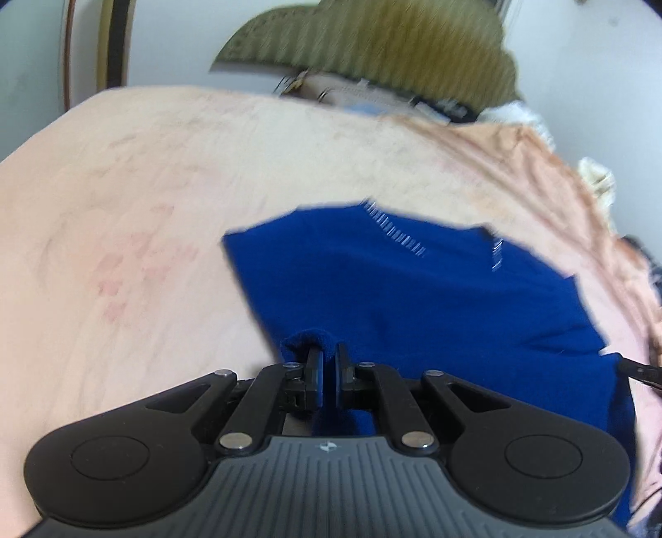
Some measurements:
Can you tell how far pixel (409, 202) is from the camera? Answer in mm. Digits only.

399

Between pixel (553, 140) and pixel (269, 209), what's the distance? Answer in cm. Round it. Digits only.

242

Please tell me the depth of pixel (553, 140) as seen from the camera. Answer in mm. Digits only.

1686

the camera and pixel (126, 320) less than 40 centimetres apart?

Yes.

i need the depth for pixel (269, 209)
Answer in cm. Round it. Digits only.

30

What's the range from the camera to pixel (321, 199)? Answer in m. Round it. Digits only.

0.34

